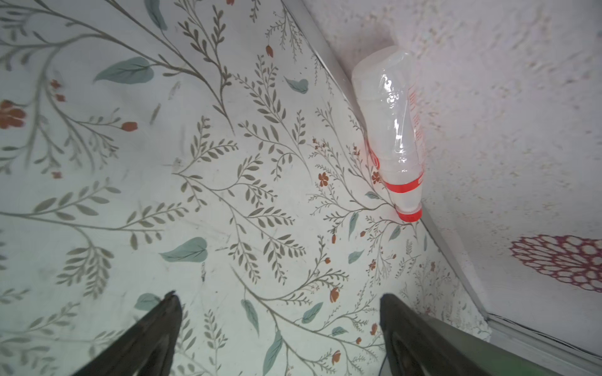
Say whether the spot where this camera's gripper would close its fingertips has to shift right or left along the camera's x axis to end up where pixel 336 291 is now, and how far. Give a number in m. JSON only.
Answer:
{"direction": "right", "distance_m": 0.064}

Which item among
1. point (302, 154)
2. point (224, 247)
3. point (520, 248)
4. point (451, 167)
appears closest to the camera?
point (224, 247)

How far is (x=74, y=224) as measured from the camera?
12.3 centimetres

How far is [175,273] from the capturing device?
154mm

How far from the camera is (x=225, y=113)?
0.167 m

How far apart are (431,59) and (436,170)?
173 millimetres

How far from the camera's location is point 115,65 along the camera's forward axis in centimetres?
13.0

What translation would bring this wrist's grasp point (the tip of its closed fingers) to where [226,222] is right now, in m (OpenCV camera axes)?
(-0.046, -0.023, 0.078)

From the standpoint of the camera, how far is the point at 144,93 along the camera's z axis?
138 millimetres

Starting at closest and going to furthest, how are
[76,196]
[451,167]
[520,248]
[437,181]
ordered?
[76,196]
[451,167]
[437,181]
[520,248]

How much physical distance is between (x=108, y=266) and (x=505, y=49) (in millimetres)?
334

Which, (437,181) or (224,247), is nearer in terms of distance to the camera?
(224,247)

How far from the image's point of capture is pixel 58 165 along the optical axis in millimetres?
118

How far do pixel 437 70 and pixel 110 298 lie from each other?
1.078 feet

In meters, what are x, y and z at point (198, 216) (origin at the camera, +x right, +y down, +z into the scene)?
(-0.065, 0.021, 0.160)

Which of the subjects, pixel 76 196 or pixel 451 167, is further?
pixel 451 167

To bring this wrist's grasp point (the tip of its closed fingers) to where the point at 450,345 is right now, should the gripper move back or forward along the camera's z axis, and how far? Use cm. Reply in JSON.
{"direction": "back", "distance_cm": 3.0}

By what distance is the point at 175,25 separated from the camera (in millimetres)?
146

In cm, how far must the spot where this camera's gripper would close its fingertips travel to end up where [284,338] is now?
14.8

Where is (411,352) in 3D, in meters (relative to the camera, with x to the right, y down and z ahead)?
(0.046, 0.055, 0.075)

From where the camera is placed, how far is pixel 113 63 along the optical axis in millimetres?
129

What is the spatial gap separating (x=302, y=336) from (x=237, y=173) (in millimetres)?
177

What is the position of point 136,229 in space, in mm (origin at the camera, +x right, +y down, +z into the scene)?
(-97, 27, 140)

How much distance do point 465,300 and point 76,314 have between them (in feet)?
2.239

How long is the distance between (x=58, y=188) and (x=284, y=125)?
159mm

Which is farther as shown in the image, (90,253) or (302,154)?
(302,154)

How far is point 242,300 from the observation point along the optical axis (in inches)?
7.23
